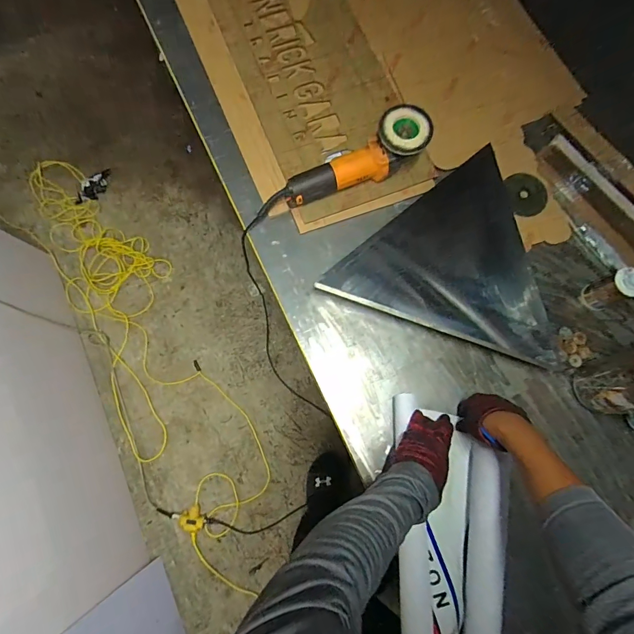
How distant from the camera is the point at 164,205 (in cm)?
163.0

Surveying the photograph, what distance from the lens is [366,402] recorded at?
699 millimetres

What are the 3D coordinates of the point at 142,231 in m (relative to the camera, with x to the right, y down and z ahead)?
(-0.723, -0.346, 1.579)

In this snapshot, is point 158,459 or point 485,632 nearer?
point 485,632

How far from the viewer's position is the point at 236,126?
0.83 metres

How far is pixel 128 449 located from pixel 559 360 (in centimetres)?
136.5

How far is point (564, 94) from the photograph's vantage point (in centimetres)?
82.2

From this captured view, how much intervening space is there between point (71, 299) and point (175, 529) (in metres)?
0.96

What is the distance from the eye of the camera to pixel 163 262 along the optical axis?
1.54m

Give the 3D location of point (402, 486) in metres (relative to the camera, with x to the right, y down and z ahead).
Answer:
(0.112, 0.225, 0.493)

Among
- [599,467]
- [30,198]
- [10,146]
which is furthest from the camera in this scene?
[10,146]

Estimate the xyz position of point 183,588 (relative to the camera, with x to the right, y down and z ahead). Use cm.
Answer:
(-45.4, 92.4, 124.7)

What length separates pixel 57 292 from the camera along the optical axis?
1494mm

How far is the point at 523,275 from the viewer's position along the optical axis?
697 millimetres

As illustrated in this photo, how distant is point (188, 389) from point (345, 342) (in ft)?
3.04

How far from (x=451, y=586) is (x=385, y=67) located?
3.379 feet

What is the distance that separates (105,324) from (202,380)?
0.44 metres

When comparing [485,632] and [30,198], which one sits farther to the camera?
[30,198]

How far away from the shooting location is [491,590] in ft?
1.90

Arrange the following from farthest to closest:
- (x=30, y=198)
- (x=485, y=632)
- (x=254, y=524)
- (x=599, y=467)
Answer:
(x=30, y=198) > (x=254, y=524) > (x=599, y=467) > (x=485, y=632)

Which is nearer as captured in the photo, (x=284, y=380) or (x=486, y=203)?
(x=486, y=203)

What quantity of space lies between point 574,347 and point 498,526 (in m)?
0.35

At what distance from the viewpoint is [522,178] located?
2.593ft
